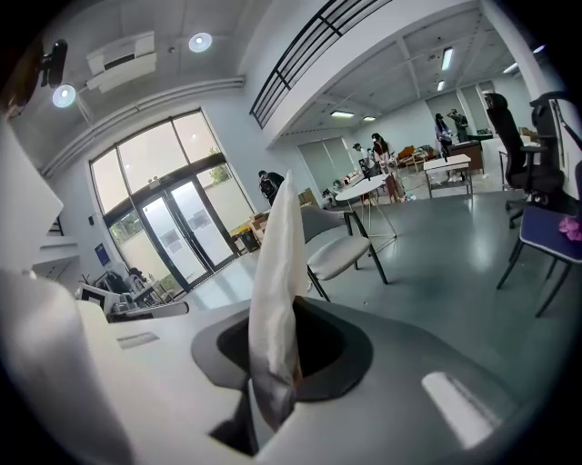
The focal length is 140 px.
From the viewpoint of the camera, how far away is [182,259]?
2834 millimetres

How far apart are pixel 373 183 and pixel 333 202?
3.357 metres

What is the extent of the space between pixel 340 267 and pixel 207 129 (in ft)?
15.221

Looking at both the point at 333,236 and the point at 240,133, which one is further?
the point at 240,133

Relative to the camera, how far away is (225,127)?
3.045 m

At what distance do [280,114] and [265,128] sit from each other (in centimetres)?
70.4

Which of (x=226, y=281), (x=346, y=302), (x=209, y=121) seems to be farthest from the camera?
(x=209, y=121)

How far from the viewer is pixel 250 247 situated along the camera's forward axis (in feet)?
10.898

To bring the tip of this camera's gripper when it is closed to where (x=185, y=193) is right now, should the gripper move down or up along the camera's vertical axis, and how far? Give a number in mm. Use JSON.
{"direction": "up", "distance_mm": 946}

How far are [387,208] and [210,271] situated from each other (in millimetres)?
4098

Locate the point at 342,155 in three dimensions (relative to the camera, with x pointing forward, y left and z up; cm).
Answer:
(544.1, -240.3, 329.0)

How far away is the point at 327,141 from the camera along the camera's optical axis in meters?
5.032

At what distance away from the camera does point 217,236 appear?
10.823 ft

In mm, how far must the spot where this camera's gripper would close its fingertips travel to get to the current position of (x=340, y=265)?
723

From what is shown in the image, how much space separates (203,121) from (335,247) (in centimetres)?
476.0

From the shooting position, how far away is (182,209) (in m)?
2.871

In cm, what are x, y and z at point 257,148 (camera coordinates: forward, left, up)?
(350.8, 86.3, 230.0)

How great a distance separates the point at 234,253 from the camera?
3468mm

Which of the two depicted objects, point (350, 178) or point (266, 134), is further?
point (350, 178)

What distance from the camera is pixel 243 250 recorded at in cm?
355.4

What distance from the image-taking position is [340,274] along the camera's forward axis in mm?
1280

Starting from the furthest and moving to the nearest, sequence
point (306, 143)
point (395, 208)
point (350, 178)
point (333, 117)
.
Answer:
1. point (350, 178)
2. point (306, 143)
3. point (333, 117)
4. point (395, 208)

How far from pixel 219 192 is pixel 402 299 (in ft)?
12.973

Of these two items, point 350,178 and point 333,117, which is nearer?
point 333,117

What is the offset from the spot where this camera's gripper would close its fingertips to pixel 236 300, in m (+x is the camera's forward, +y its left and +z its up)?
(1.622, 0.711, -0.937)

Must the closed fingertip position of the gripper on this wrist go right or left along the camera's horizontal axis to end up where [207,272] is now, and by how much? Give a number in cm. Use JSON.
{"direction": "left", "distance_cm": 204.1}

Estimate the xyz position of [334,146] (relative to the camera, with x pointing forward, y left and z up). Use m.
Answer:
(5.195, -1.965, 3.559)
